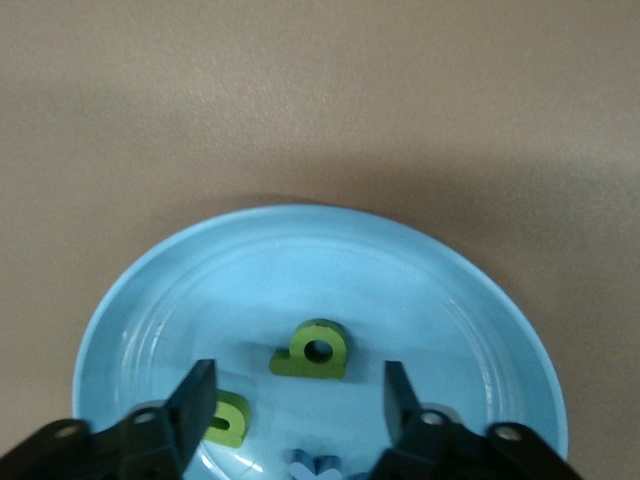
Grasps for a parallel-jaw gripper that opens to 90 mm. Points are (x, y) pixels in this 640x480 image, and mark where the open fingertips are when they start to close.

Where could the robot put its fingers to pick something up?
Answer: [[197, 405], [273, 430]]

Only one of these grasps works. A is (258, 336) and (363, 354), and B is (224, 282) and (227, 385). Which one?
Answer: A

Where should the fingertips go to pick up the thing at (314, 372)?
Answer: [[309, 294], [310, 388]]

